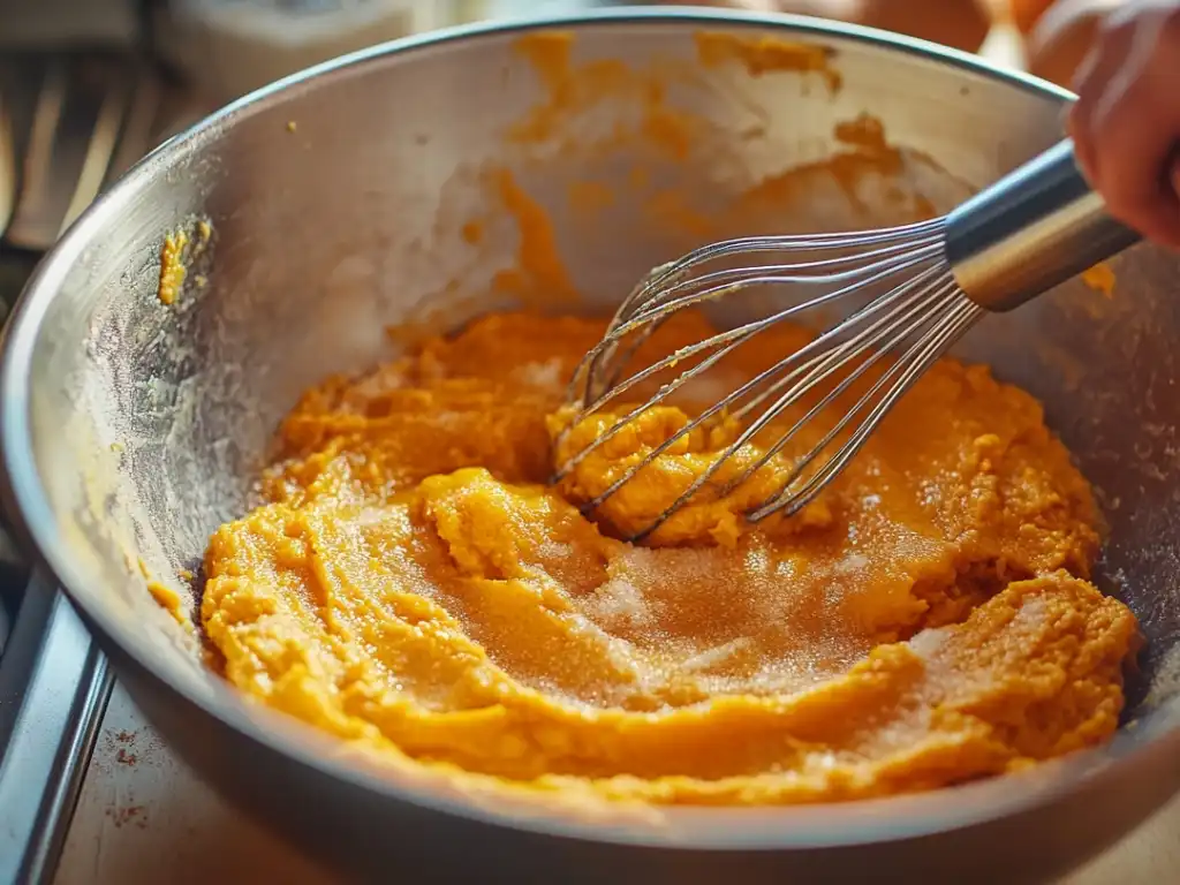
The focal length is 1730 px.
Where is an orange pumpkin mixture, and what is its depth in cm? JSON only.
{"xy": [677, 620], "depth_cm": 45.1}
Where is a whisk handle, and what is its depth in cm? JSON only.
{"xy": [1030, 232], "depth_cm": 40.2}
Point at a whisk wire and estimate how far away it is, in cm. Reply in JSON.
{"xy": [792, 378], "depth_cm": 50.2}
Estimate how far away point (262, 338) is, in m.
0.507
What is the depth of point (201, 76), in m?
0.618
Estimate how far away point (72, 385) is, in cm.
41.6
